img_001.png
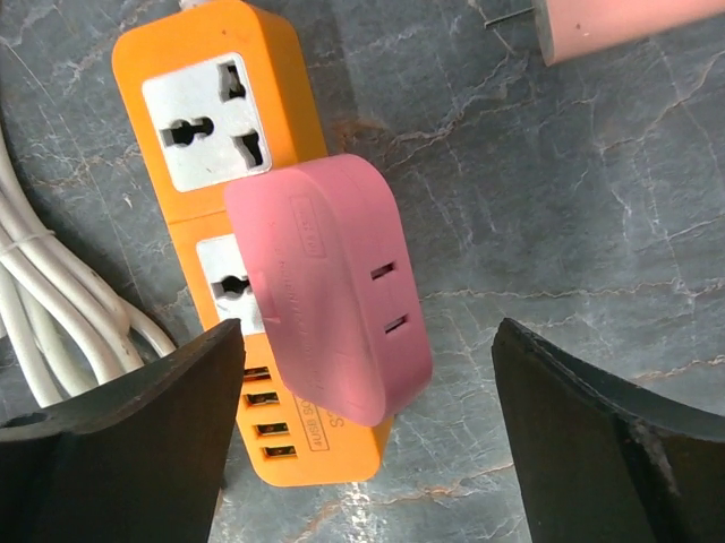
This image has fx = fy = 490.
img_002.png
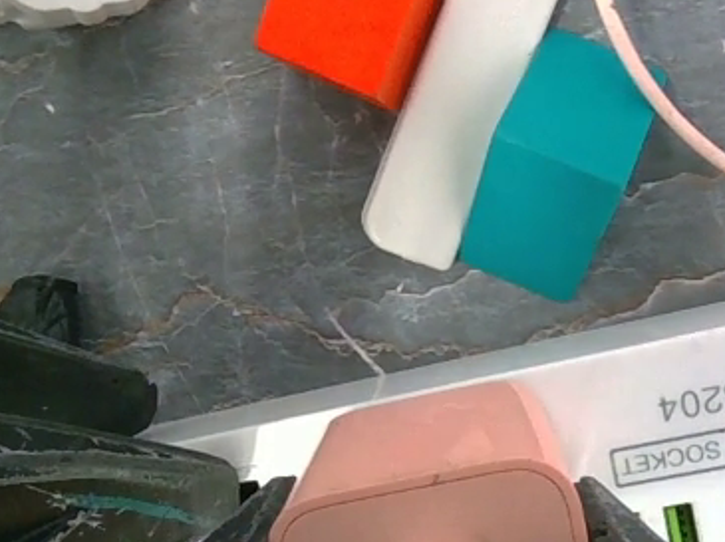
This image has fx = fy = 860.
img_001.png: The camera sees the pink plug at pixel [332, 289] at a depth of 121 millimetres.
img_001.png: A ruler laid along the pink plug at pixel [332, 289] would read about 69 millimetres.
